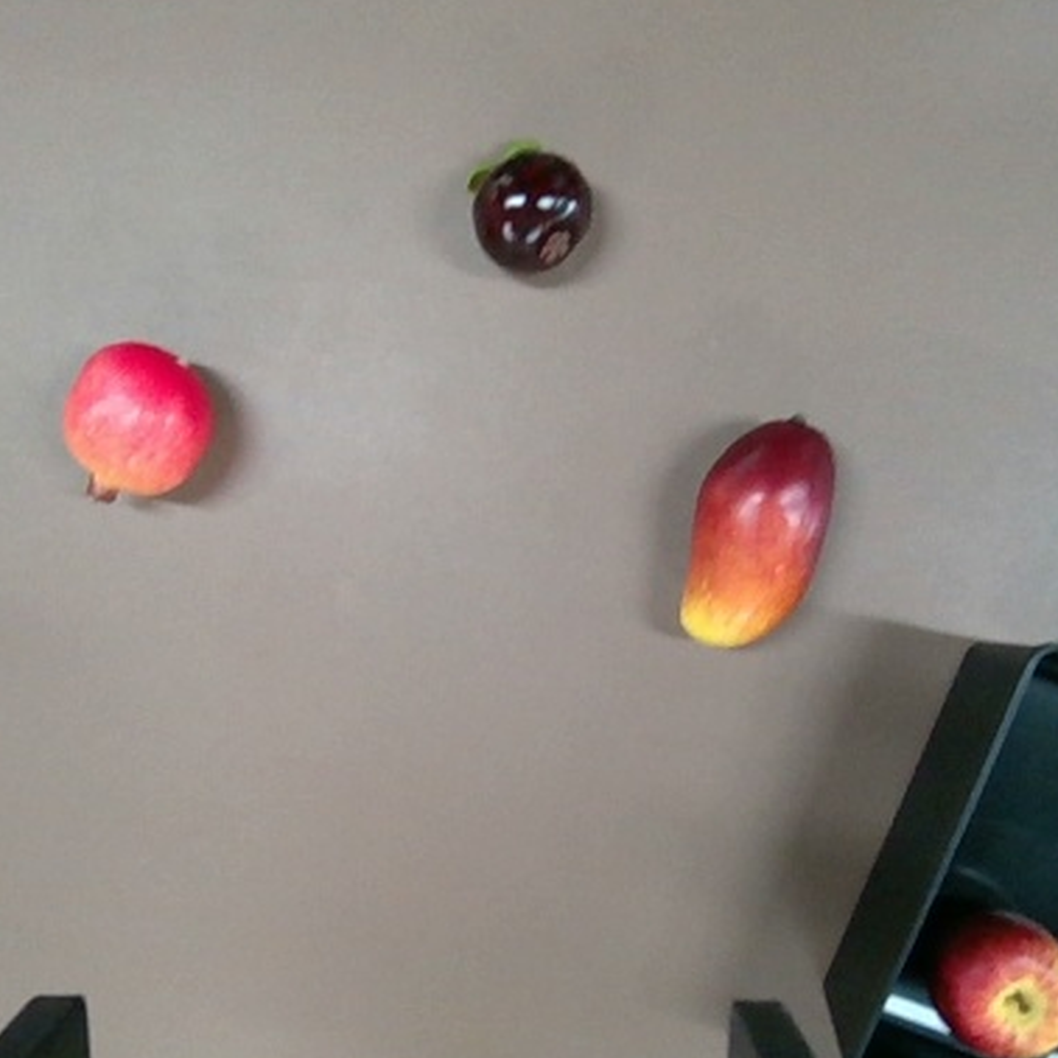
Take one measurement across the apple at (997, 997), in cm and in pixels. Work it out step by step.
Actual size ≈ 7.1 cm
Opposite edges: (959, 1036), (1056, 939)
Size in pixels = √((1056 − 959)² + (1036 − 939)²) = 137 px
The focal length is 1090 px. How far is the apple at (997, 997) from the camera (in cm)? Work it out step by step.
Depth = focal length × actual size ÷ size in pixels = 1090 × 7.1 ÷ 137 = 56.5 cm
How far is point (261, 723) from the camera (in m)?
0.636
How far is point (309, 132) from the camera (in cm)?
59.1
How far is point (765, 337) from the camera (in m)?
0.580
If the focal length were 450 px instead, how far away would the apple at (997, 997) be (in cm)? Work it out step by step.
Depth = focal length × actual size ÷ size in pixels = 450 × 7.1 ÷ 137 = 23.3 cm
